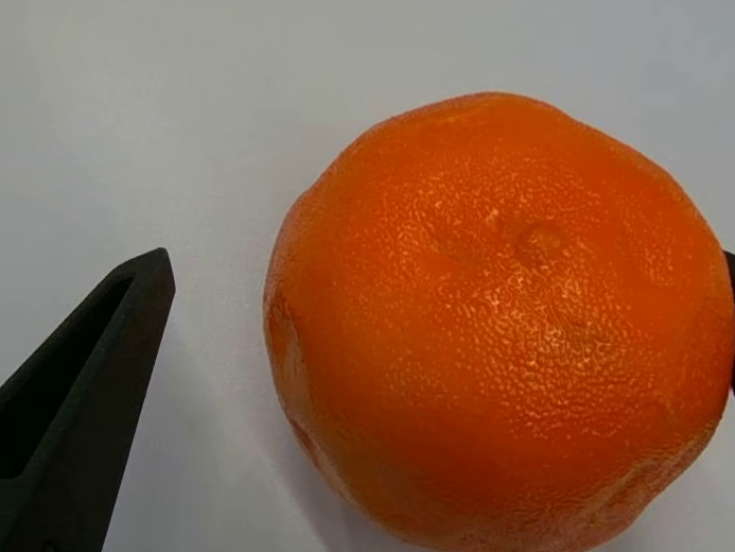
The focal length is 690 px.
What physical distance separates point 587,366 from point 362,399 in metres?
0.03

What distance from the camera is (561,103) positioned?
201 millimetres

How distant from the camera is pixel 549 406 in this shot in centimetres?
8.1

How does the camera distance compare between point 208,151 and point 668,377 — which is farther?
point 208,151

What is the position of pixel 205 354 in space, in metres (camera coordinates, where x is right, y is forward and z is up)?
(-0.038, 0.158, -0.018)

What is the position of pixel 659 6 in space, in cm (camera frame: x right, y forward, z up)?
(9.5, 22.4, 8.7)

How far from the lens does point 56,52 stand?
0.20 m

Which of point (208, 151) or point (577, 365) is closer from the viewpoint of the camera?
point (577, 365)

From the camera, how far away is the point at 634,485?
9.2 centimetres

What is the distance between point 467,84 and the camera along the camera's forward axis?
0.664ft

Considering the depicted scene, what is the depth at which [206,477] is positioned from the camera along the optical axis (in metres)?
0.14

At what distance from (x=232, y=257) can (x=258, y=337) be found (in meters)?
0.02

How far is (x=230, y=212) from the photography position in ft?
0.58

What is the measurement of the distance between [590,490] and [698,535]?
77 mm

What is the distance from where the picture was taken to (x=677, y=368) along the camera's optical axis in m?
0.09

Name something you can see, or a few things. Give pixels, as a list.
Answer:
- orange (502, 328)

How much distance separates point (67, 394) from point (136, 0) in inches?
6.13

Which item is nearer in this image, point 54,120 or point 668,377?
point 668,377
